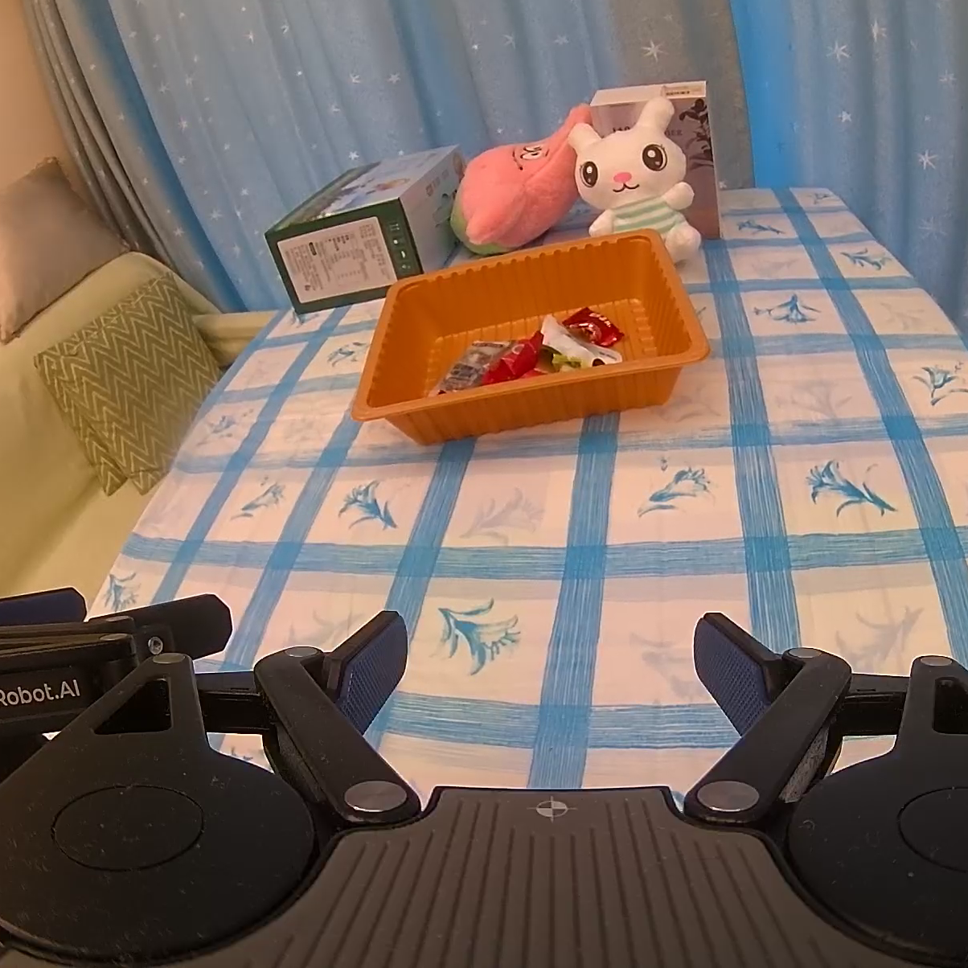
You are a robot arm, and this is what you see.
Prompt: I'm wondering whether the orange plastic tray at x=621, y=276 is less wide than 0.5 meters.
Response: Yes.

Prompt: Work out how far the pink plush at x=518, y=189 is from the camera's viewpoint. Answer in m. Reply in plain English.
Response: Seen from the camera, the pink plush at x=518, y=189 lies at a depth of 0.666 meters.

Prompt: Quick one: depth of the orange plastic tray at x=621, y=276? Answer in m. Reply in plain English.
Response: The orange plastic tray at x=621, y=276 is at a depth of 0.564 meters.

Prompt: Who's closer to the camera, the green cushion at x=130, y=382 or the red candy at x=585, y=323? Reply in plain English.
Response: Of the two, the green cushion at x=130, y=382 and the red candy at x=585, y=323, the one nearest the camera is the red candy.

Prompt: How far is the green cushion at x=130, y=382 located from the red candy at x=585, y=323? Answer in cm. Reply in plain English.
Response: Measured point to point, the green cushion at x=130, y=382 and the red candy at x=585, y=323 are 110.1 centimeters apart.

